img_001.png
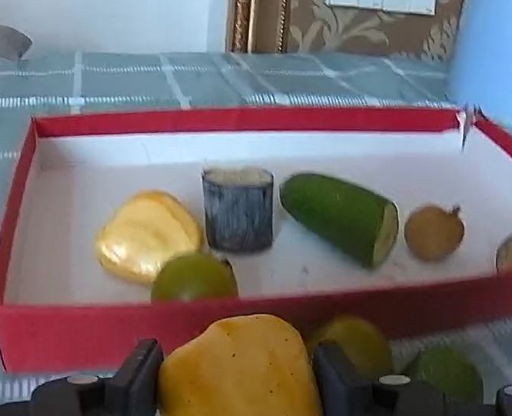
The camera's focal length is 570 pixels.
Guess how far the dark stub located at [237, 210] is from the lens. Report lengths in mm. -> 277 millimetres.
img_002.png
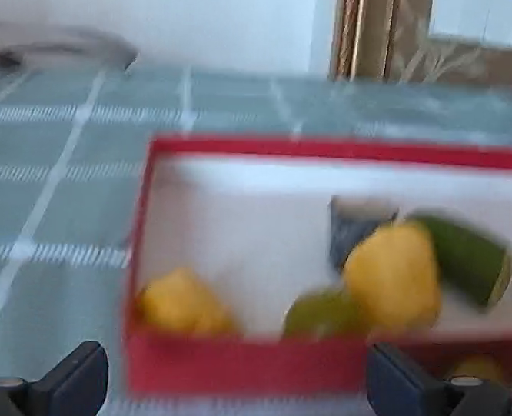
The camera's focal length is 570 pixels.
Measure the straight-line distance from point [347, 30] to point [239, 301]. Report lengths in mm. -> 538 millimetres.
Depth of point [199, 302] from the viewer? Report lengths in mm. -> 223 millimetres.
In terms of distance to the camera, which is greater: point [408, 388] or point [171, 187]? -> Point [171, 187].
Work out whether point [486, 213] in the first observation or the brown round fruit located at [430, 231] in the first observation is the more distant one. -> Point [486, 213] in the first observation.
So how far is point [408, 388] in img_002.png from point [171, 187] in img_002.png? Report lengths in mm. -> 272 millimetres.
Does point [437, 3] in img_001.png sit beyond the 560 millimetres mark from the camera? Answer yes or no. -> Yes.
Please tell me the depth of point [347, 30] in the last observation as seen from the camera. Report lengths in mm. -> 715 millimetres.
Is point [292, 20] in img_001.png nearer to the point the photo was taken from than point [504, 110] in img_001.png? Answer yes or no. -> No.
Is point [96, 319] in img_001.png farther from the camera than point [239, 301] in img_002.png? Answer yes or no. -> No.
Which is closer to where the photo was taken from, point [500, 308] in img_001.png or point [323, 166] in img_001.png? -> Point [500, 308] in img_001.png.
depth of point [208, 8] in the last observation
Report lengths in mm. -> 776 millimetres.
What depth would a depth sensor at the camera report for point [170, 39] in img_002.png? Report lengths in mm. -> 787 millimetres.
